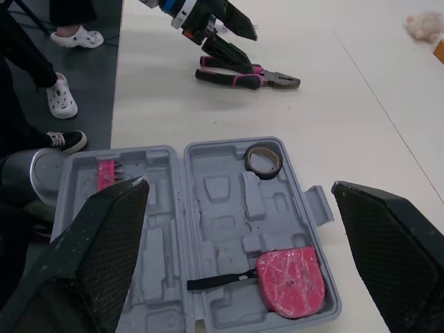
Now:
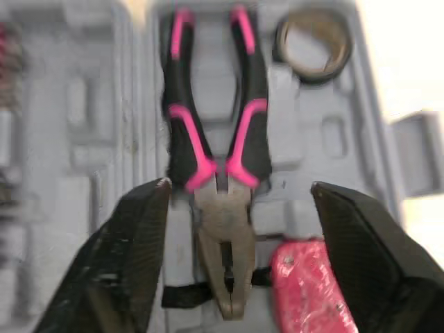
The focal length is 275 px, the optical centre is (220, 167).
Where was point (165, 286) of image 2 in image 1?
[203, 281]
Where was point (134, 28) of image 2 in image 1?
[179, 158]
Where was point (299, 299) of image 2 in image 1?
[271, 279]
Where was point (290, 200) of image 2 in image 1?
[261, 233]
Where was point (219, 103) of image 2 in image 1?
[221, 190]
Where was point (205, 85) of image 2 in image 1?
[213, 182]
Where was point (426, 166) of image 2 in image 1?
[320, 209]
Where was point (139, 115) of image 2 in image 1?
[184, 198]
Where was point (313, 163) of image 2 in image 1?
[271, 215]
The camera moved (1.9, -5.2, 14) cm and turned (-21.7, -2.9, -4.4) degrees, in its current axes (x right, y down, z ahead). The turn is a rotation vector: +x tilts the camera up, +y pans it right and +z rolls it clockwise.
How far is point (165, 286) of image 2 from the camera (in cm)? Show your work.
Match in image 1: (203, 281)
Lens distortion: small
Corrected for the turn = (203, 281) rotated by (21.7, 2.9, 4.4) degrees = (214, 170)
Disparity in y = 170 − 286 = -116 px
Pixels from centre = 170 − 167 = 3 px
Depth = (focal length × move down − pixels from centre × move ahead) ÷ disparity = (275 × (-5.2) − 3 × 14) ÷ (-116) = (-1430 − 42) ÷ (-116) = -1472 ÷ (-116) = 12.7 cm
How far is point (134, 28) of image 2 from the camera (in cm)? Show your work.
Match in image 1: (179, 158)
Lens distortion: small
Corrected for the turn = (179, 158) rotated by (21.7, 2.9, 4.4) degrees = (195, 45)
Disparity in x = 195 − 134 = 61 px
Pixels from centre = 195 − 220 = -25 px
Depth = (focal length × move right − pixels from centre × move ahead) ÷ disparity = (275 × 1.9 − (-25) × 14) ÷ 61 = (522.5 − (-350)) ÷ 61 = 872.5 ÷ 61 = 14.3 cm
